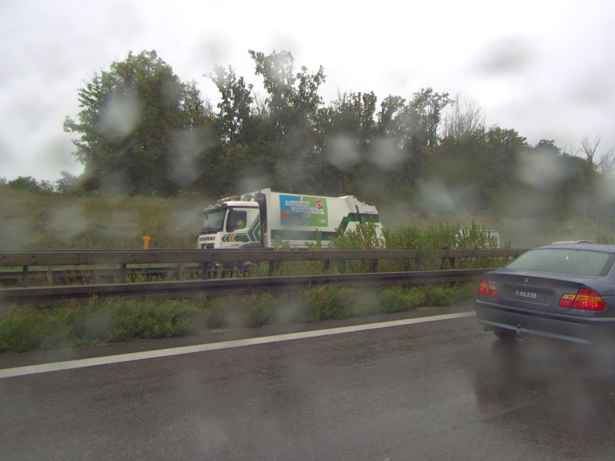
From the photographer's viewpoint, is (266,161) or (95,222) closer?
(95,222)

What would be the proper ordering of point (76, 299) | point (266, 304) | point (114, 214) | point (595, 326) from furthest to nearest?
point (114, 214)
point (266, 304)
point (76, 299)
point (595, 326)

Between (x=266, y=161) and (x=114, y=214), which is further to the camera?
(x=266, y=161)

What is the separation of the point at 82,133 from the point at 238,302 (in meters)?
46.3

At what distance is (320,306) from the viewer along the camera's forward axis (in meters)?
7.92

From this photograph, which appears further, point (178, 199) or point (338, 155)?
point (338, 155)

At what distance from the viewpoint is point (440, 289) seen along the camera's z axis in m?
9.97

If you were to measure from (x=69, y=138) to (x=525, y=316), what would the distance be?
50336mm

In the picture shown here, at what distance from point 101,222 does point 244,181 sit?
24426 millimetres

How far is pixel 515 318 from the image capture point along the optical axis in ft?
17.0

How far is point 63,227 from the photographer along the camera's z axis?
2850cm

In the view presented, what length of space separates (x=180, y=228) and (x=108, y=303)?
27.8 meters

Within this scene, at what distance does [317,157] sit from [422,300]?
62152 millimetres

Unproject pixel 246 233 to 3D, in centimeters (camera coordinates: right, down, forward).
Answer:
(-255, 13, 1782)

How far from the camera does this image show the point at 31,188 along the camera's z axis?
111 feet

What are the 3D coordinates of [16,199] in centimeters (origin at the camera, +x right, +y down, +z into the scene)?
(-2121, -218, 2989)

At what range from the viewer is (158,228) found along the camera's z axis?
105ft

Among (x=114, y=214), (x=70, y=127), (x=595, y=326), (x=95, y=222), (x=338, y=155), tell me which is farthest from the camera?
(x=338, y=155)

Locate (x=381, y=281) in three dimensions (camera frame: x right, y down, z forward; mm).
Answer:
(1546, 1032, 9320)

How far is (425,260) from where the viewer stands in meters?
10.5

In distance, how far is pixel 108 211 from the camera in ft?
105

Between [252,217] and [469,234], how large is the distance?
8.93 metres

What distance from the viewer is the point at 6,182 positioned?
33.2 meters
